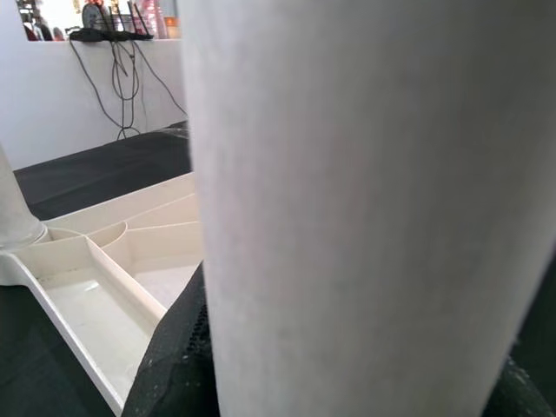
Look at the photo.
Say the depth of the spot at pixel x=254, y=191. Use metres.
~0.051 m
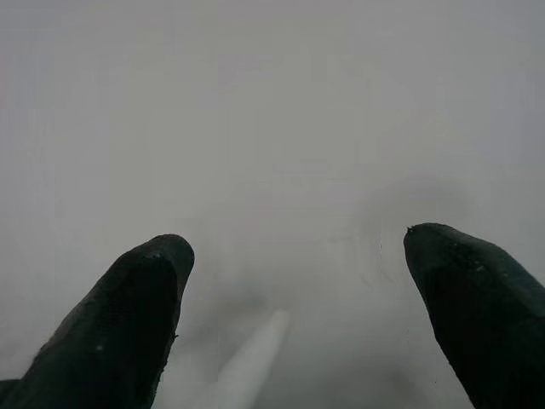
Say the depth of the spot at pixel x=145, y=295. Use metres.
~0.073 m
